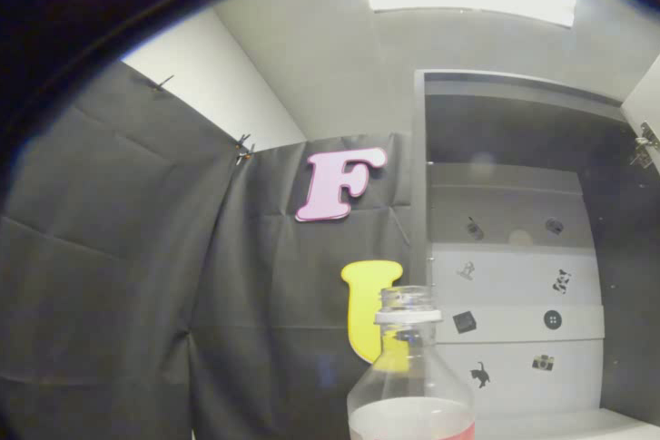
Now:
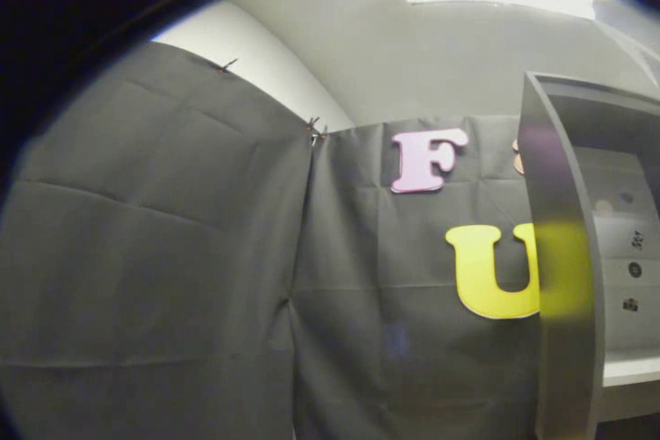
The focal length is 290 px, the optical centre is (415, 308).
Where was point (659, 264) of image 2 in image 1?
[587, 312]
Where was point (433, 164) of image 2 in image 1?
[343, 189]
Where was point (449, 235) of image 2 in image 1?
[345, 271]
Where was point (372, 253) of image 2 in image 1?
[267, 288]
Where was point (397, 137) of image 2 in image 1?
[312, 158]
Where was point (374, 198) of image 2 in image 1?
[277, 227]
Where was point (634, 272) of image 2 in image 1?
[551, 322]
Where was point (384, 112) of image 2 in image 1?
[333, 128]
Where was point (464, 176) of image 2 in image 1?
[374, 202]
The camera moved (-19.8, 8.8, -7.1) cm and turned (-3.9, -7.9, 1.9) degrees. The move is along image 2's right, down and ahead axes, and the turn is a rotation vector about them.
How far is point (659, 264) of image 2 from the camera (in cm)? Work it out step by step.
Same point in image 1: (587, 312)
Lens distortion: too large to triangulate
Depth by eye ≈ 54.7 cm
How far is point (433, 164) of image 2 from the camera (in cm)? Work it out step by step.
Same point in image 1: (343, 189)
Lens distortion: too large to triangulate
Depth by eye ≈ 94.0 cm
